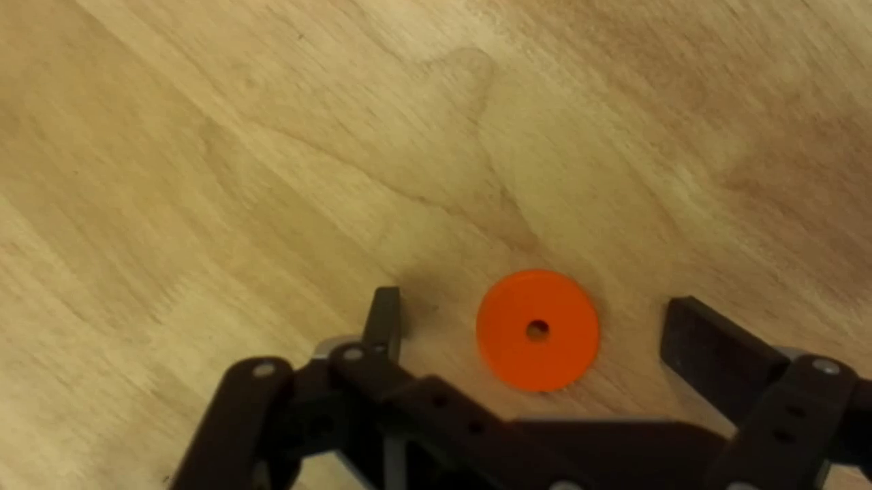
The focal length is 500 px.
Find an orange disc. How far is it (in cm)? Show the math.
Pixel: (537, 324)
Edge pixels: (477, 330), (599, 330)
Size in pixels = 599 - 477 = 122 px
True size ≈ 3.6 cm
Distance = focal length × true size / size in pixels = 500 × 3.6 / 122 = 14.8 cm
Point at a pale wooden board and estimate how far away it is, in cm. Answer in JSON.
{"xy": [276, 155], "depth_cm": 16.0}
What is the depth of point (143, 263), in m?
0.17
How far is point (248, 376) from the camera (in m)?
0.10
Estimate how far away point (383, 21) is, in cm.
15.4
